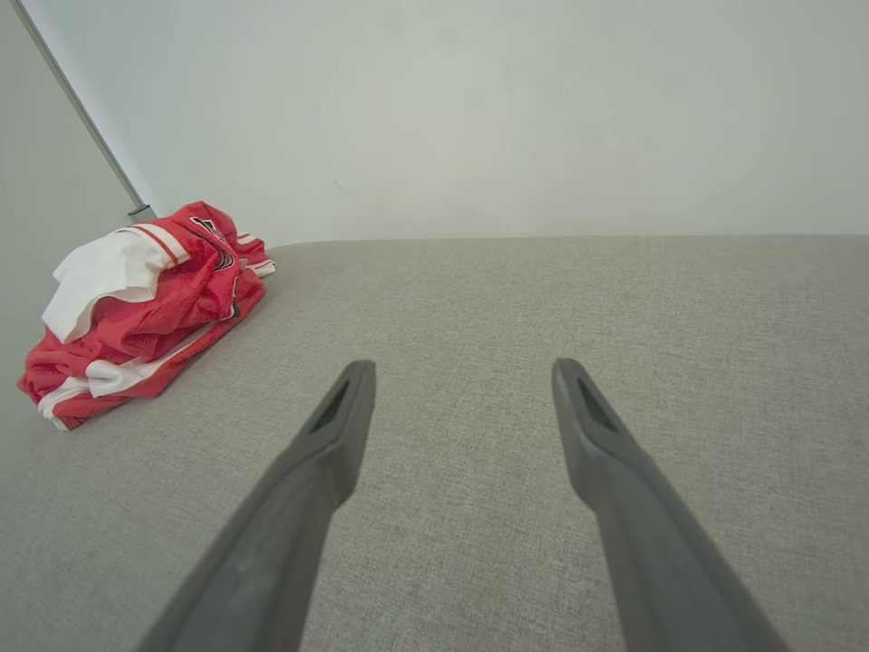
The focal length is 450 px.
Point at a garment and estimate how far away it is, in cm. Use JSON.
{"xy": [144, 307], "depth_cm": 33.6}
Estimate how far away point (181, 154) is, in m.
0.794
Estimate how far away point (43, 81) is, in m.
0.729
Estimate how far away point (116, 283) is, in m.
0.332
